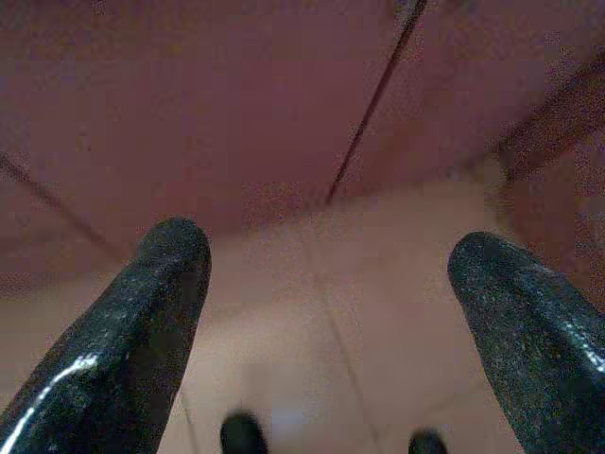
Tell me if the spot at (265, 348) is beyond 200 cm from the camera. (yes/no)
no

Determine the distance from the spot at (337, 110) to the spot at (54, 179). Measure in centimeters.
30.8 cm

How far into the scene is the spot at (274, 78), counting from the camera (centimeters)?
34.8 cm

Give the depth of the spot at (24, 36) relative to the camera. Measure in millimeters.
232 mm

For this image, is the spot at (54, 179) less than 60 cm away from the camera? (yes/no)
yes

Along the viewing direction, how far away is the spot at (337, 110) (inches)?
17.3 in

